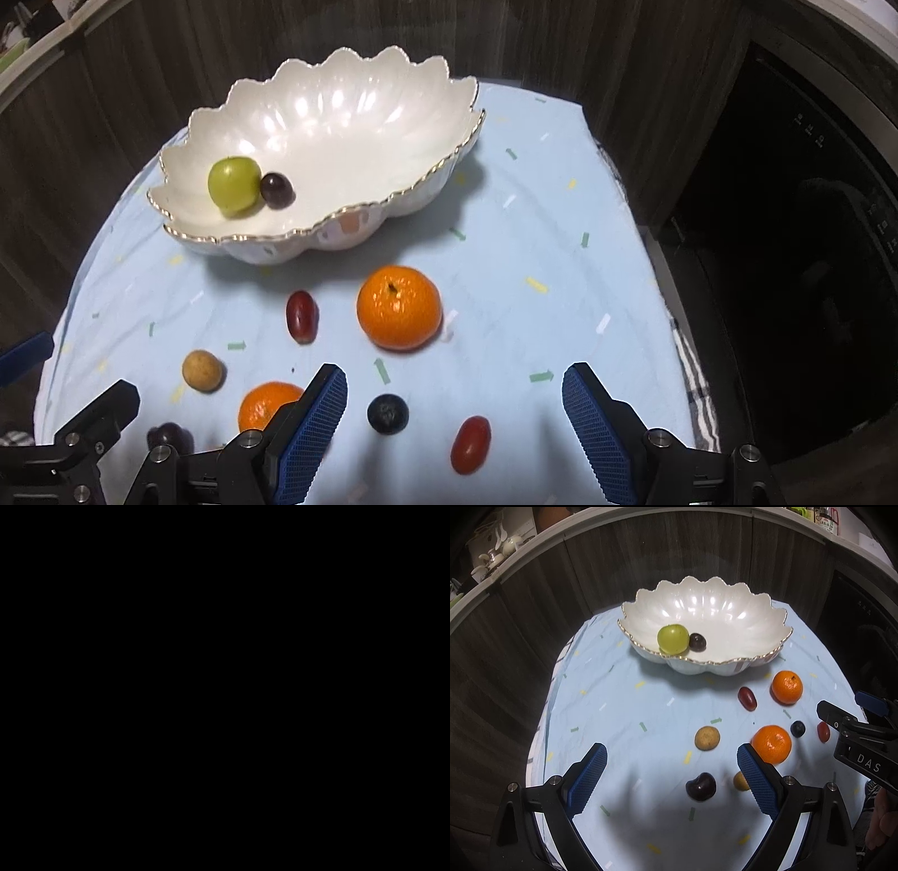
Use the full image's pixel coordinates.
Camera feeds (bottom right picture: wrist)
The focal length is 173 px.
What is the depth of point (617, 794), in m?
0.160
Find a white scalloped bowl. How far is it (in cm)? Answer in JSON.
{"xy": [730, 599], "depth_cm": 31.1}
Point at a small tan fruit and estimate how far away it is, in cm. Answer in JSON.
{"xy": [740, 781], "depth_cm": 14.6}
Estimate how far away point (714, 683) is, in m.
0.234
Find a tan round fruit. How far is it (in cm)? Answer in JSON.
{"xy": [706, 738], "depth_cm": 17.3}
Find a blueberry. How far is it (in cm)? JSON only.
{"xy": [798, 729], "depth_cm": 17.0}
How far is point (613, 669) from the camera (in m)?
0.265
